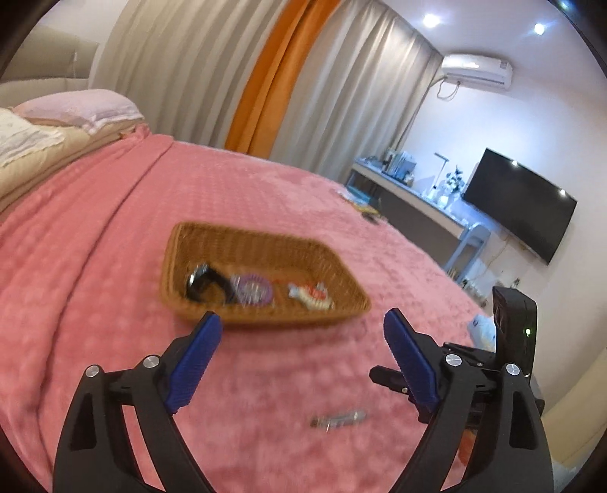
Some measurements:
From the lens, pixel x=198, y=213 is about 0.496 meters away.
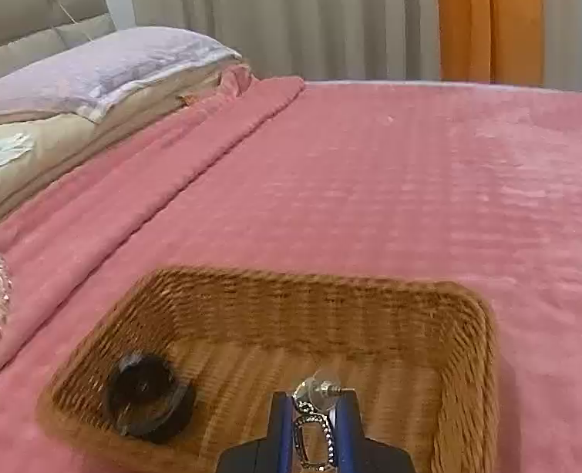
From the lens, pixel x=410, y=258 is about 0.482 meters away.
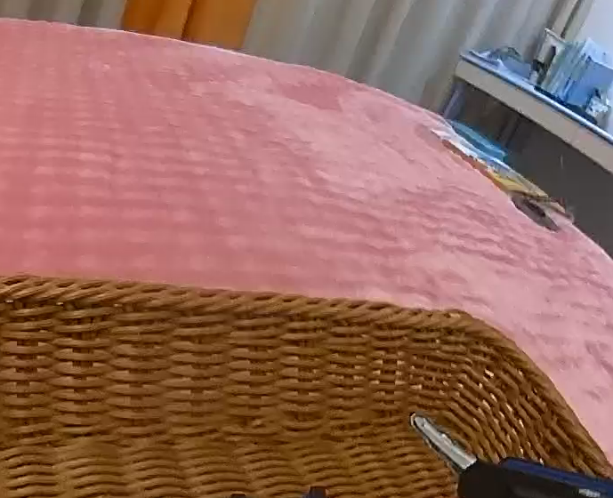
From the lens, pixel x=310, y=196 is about 0.518 meters away.
